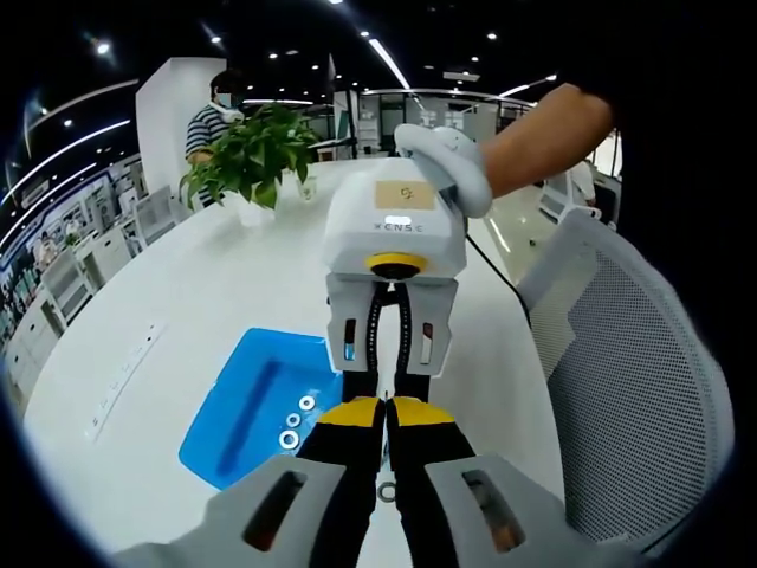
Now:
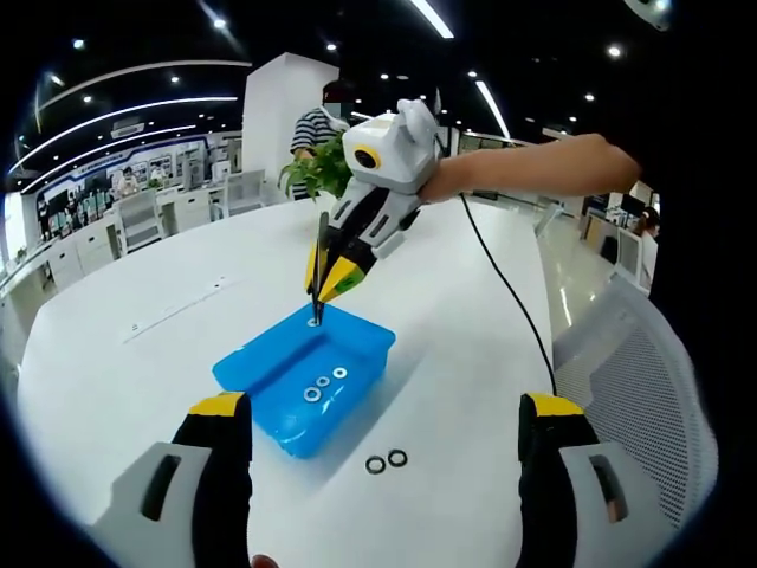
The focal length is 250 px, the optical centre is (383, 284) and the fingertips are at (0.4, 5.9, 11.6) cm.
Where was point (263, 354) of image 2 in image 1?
[222, 412]
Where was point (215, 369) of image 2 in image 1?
[182, 451]
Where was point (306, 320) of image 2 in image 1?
[247, 355]
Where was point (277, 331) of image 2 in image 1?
[227, 378]
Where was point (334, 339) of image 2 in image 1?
[284, 364]
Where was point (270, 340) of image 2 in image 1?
[223, 391]
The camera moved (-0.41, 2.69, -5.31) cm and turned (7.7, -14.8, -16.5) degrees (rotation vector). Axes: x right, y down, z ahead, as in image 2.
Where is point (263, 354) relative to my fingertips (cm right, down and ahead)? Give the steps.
In image 1: (222, 412)
Lens distortion: too large to triangulate
Estimated depth: about 25.1 cm
Right of the camera: about -13.6 cm
Down from the camera: about 7.9 cm
From the fingertips = (right, down, depth) - fingertips = (-13.6, 7.9, 25.1) - (0.4, 5.9, 11.6) = (-14.0, 2.0, 13.5) cm
Would the fingertips close on that exact spot? no
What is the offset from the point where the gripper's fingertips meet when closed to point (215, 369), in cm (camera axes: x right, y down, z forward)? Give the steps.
In image 1: (182, 451)
Lens distortion: too large to triangulate
Estimated depth: about 19.4 cm
Right of the camera: about -16.4 cm
Down from the camera: about 8.3 cm
From the fingertips = (right, down, depth) - fingertips = (-16.4, 8.3, 19.4) - (0.4, 5.9, 11.6) = (-16.8, 2.4, 7.8) cm
Would the fingertips close on that exact spot? no
